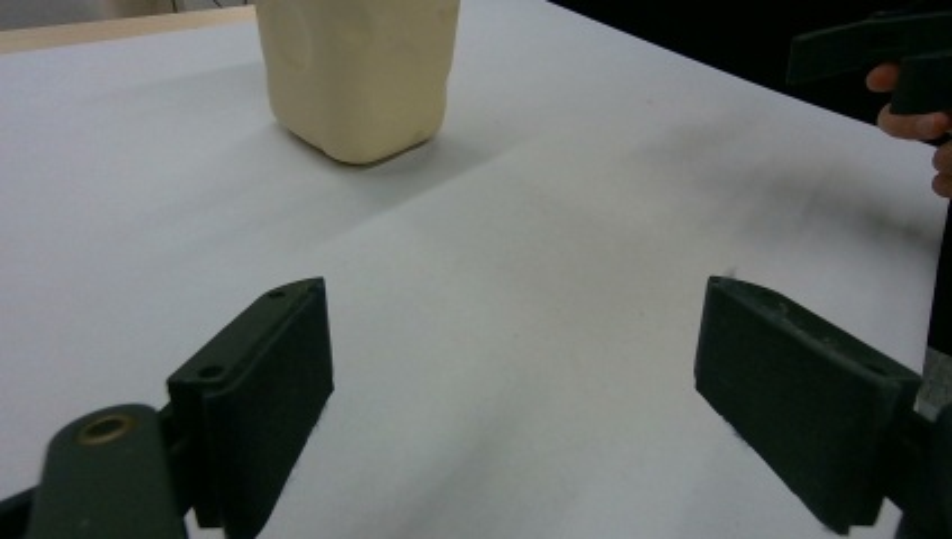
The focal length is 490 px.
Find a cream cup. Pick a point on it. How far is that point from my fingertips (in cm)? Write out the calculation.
Where the fingertips would meet: pixel (520, 297), depth ≈ 11.2 cm
Cream cup: pixel (358, 72), depth ≈ 22.3 cm
Ahead = object depth − fingertip depth = 22.3 − 11.2 = 11.1 cm
Right of the fingertips ≈ -6.4 cm
Down from the fingertips ≈ -9.7 cm
Straight-line distance = √(ahead² + right² + down²) = √(11.1² + (-6.4)² + (-9.7)²) = 16.1 cm
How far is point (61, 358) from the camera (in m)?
0.16
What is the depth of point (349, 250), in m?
0.22
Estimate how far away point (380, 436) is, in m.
0.16
